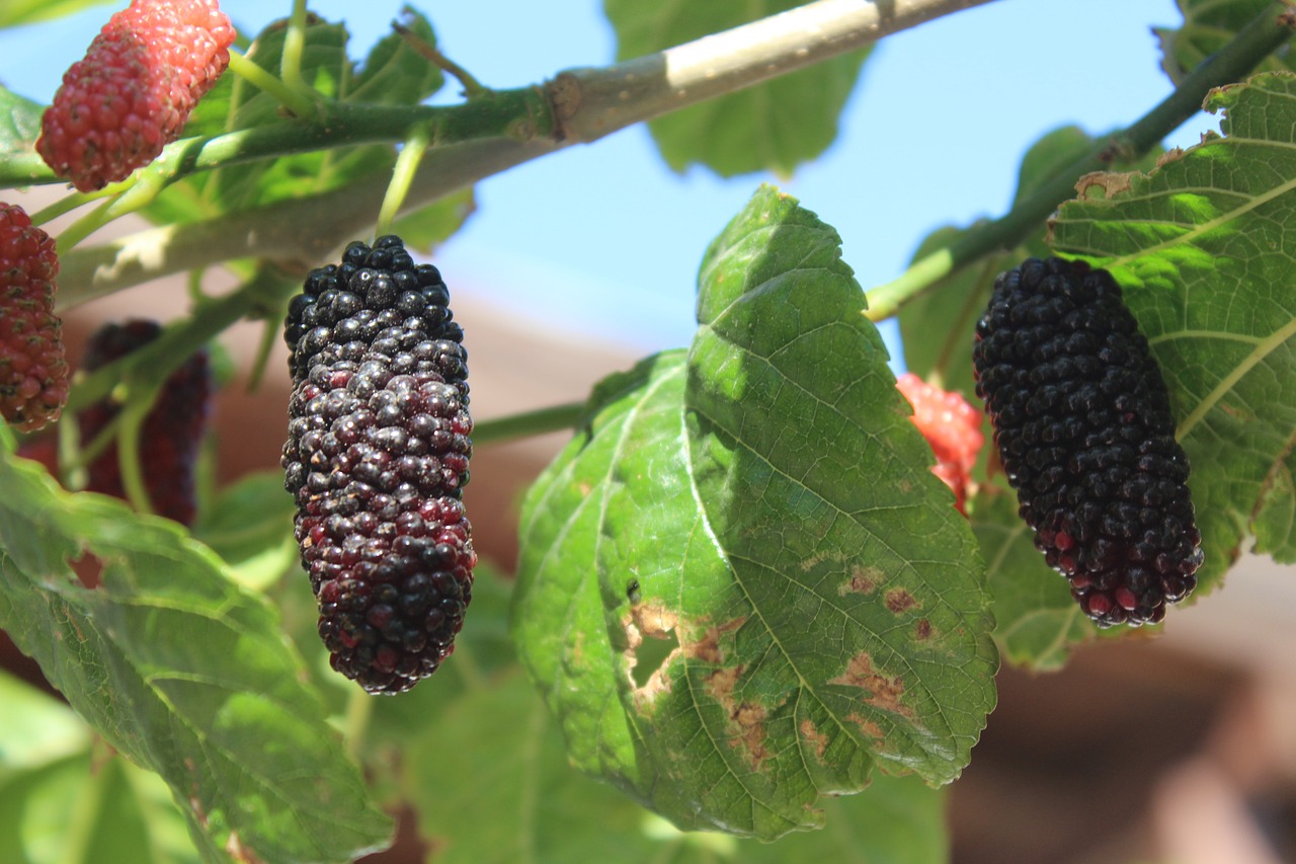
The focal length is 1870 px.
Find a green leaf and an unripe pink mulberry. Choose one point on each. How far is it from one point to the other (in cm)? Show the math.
Green leaf: pixel (757, 557), depth: about 12.7 cm
Unripe pink mulberry: pixel (947, 433), depth: about 15.7 cm
Difference in the image plane: about 2.0 cm
Depth difference = 15.7 - 12.7 = 3.0 cm
Straight-line distance = sqrt(difference in the image plane^2 + depth difference^2) = sqrt(2.0^2 + 3.0^2) = 3.6 cm
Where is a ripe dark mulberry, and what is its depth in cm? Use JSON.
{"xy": [379, 461], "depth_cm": 11.7}
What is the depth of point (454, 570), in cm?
11.7
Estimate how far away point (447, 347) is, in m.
0.12
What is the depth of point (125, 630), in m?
0.12
